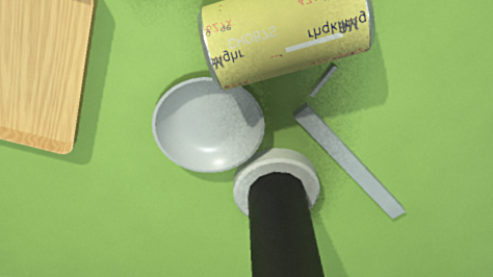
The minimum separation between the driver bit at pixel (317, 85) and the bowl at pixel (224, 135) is 1.8 inches.
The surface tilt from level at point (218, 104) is 0 deg.
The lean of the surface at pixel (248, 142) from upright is 46 deg.
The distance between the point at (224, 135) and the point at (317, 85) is 4.0 inches.
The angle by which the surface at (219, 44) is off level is 27 deg.
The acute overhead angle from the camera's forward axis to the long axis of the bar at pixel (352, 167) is 38 deg.
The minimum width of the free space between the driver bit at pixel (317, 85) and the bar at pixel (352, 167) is 0.3 inches.
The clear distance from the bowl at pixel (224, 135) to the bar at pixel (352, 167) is 1.2 inches.
